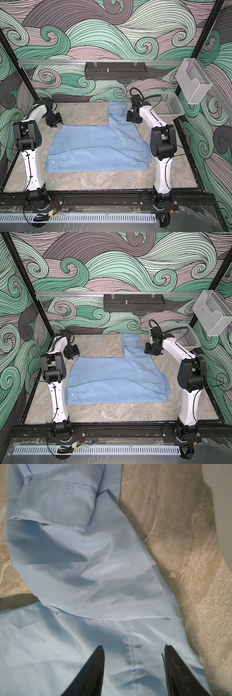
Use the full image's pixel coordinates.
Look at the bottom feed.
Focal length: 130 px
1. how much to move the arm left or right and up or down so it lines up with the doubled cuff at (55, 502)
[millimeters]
Left 98 mm; up 94 mm
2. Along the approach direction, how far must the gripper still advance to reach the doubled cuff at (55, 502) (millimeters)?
About 130 mm
